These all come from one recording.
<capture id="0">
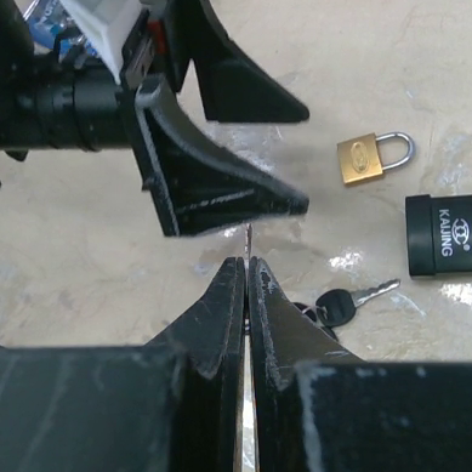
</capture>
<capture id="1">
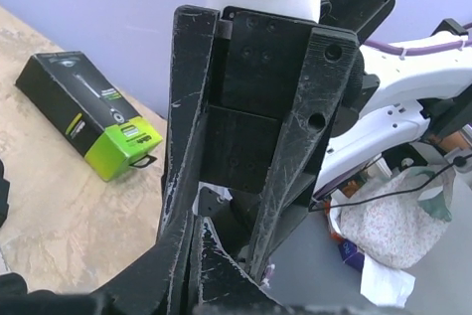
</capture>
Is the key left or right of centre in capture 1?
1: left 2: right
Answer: 1
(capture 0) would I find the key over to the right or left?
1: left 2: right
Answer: 2
